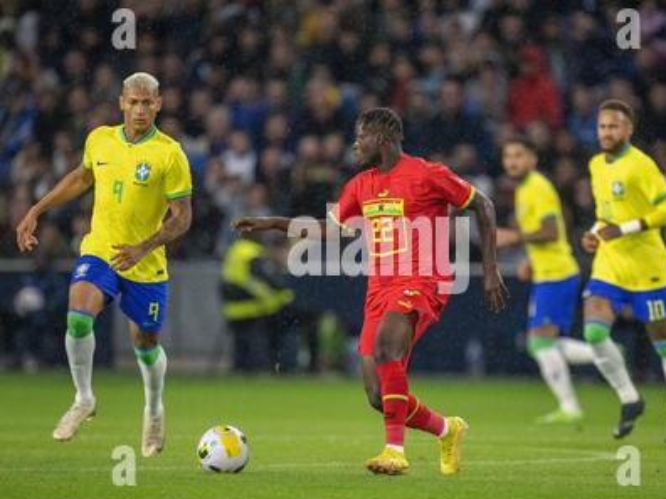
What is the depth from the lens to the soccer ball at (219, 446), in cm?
1061.7
